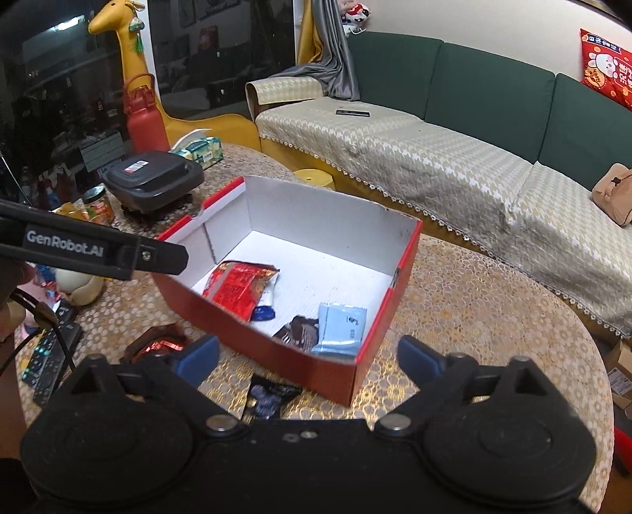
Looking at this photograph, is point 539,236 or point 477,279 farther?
point 539,236

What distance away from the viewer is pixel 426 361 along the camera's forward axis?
0.10 m

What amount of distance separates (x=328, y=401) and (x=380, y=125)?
1.19 meters

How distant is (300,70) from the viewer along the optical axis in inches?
56.50

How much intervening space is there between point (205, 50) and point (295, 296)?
1982 mm

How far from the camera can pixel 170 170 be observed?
0.51 m

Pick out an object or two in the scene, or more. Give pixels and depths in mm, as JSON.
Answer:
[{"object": "white-blue packet", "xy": [266, 303], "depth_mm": 368}, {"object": "dark brown packet", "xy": [300, 332], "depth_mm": 314}, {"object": "table", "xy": [494, 316], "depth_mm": 356}]

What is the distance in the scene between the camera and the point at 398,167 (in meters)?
0.96

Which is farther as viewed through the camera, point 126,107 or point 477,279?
point 126,107

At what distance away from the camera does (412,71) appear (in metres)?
1.25

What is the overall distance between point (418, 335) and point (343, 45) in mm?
1676

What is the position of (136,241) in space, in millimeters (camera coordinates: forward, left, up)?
(123, 82, 13)

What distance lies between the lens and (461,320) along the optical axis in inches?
13.99

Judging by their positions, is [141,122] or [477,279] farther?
[141,122]

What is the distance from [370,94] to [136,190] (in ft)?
4.90

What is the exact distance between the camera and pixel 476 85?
1.05m

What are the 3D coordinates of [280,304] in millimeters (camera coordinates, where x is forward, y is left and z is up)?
(386, 38, -46)

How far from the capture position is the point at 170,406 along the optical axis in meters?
0.06
